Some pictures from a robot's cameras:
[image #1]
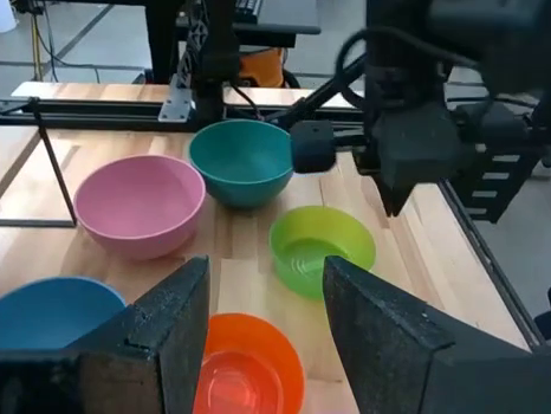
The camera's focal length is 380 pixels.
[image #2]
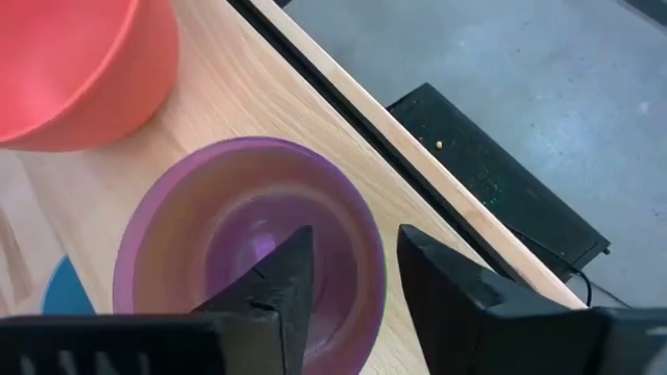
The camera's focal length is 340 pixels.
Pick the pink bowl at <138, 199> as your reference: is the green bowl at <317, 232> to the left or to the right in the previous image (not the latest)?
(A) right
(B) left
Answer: (A) right
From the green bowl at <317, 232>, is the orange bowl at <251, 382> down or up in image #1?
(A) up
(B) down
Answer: (B) down
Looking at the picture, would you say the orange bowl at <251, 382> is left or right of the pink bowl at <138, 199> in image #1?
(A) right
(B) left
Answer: (A) right
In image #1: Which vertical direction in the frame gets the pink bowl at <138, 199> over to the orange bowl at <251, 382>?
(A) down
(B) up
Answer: (A) down
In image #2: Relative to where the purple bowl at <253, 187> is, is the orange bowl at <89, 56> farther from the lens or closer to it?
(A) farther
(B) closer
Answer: (A) farther
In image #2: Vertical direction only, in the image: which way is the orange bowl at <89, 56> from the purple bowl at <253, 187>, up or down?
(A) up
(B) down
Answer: (A) up
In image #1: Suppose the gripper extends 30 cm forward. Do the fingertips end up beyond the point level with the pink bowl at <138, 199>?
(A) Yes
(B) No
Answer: (B) No
